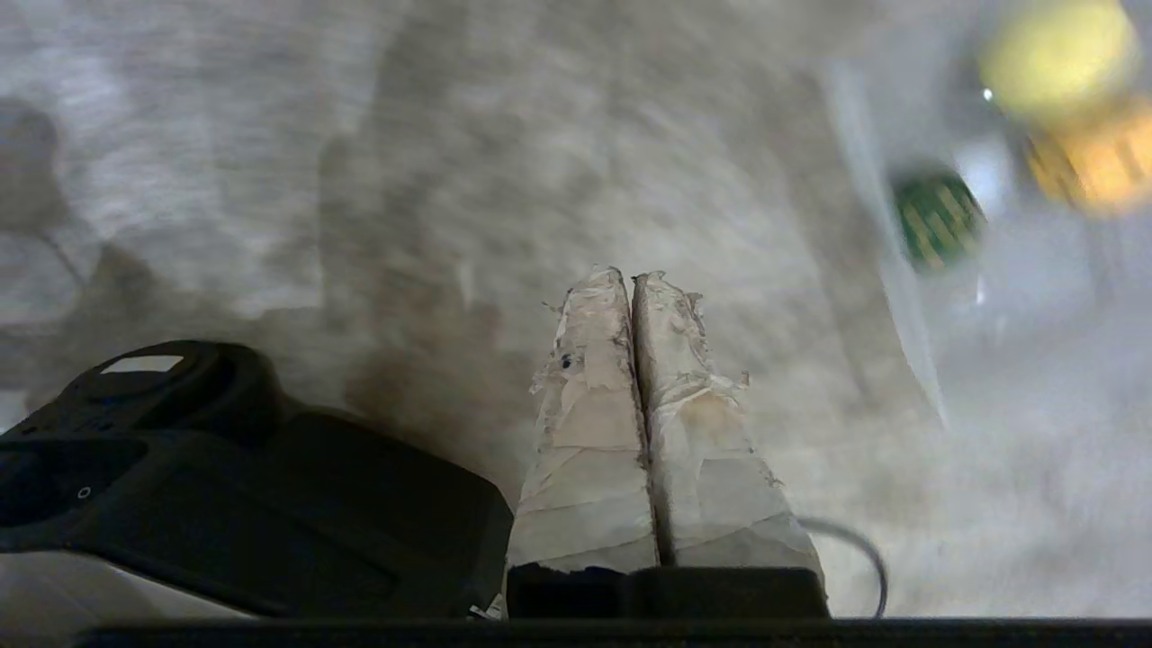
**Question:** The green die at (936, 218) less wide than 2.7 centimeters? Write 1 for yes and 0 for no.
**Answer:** 0

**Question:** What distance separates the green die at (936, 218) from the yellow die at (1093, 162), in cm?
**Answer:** My estimate is 10.1 centimeters.

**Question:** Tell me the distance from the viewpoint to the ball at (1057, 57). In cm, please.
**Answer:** Roughly 35.9 centimeters.

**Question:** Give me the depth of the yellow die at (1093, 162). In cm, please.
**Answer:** Roughly 38.6 centimeters from the viewpoint.

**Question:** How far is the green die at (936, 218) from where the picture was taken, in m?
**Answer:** Approximately 0.409 meters.

